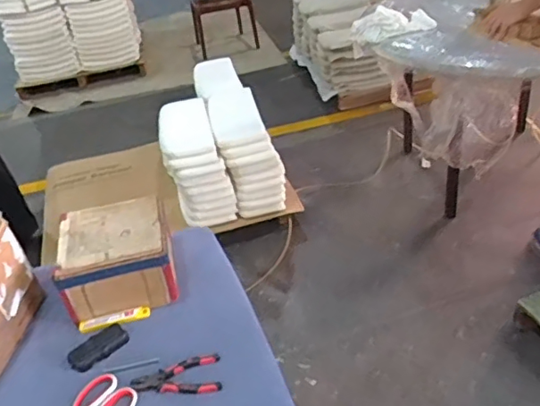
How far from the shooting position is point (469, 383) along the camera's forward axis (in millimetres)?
1697

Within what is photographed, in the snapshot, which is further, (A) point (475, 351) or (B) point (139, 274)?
(A) point (475, 351)

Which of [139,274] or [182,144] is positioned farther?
[182,144]

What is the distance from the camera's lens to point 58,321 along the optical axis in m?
1.096

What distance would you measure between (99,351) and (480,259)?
4.990 feet

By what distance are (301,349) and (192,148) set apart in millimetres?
1052

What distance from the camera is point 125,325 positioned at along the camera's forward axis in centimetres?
106.6

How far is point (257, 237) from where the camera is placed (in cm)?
249.0

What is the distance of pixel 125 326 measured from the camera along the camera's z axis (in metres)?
1.063

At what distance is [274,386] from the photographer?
0.915 metres

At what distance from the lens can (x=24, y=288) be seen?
1.076 m

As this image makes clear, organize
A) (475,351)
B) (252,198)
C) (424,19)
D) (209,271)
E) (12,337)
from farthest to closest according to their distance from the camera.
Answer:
(252,198) > (424,19) > (475,351) > (209,271) > (12,337)

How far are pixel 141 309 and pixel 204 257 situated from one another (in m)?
0.186

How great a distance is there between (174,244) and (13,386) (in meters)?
0.425

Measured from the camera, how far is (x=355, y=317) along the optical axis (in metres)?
1.885

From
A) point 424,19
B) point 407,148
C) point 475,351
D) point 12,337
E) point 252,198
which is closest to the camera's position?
point 12,337

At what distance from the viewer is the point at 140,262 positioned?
1047mm

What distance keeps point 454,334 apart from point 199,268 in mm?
1127

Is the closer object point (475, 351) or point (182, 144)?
point (475, 351)

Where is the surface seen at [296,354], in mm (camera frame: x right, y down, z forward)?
(91, 516, 1858)

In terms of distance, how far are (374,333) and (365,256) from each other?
277mm

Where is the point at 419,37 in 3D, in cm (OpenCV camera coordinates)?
(55.3, -61.0, 200.9)

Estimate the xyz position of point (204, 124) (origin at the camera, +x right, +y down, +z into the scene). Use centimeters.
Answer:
(-29.7, -35.6, 248.9)
